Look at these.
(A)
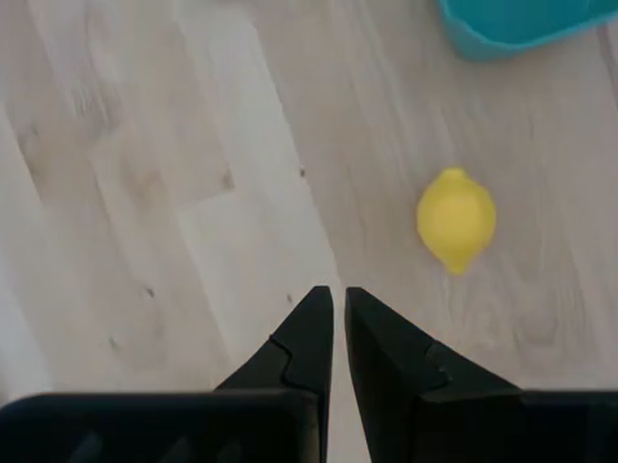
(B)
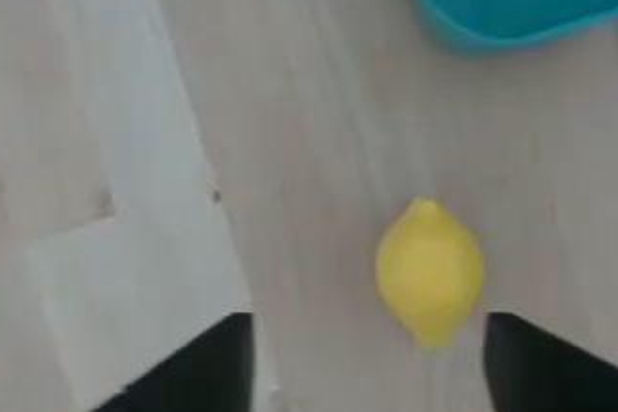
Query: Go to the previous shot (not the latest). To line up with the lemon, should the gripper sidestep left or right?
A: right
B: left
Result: A
